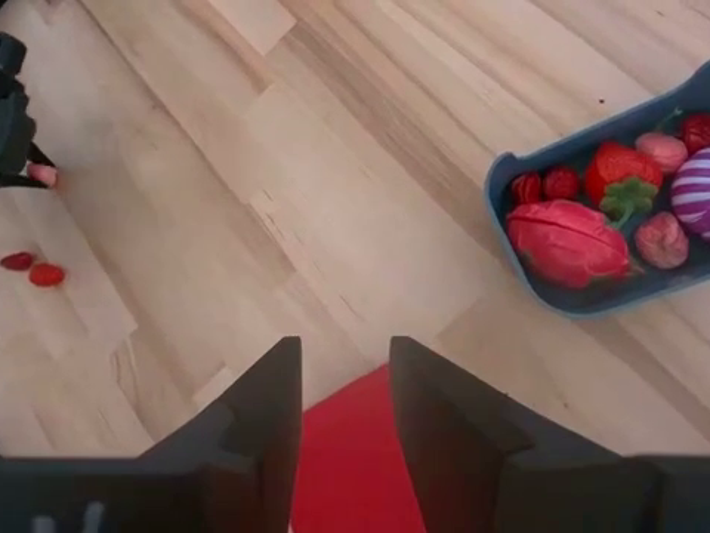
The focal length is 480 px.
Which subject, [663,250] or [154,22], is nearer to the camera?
[663,250]

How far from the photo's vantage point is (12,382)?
42.4 centimetres

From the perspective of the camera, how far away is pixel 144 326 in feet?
1.301

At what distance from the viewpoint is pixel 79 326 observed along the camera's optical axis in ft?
1.356

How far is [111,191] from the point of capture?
0.426 metres

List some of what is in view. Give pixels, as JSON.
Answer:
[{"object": "tupperware", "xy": [548, 289]}]

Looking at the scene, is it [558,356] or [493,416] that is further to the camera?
[558,356]

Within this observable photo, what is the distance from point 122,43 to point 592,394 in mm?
497

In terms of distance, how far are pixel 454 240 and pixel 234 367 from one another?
0.633 feet

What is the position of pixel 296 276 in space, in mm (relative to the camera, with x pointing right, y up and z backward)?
(-46, -8, -369)

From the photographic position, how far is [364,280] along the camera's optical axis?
14.01 inches

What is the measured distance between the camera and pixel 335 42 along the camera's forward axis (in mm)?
391

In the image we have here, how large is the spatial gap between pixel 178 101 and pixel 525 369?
0.360m

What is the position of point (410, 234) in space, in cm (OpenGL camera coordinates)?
(3.9, 2.3, -35.3)

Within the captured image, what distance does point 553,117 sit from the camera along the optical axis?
34.1cm

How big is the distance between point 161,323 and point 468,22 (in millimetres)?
337

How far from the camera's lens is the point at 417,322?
342mm

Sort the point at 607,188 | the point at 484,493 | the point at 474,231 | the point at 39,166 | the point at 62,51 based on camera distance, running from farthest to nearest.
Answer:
the point at 62,51, the point at 39,166, the point at 474,231, the point at 607,188, the point at 484,493
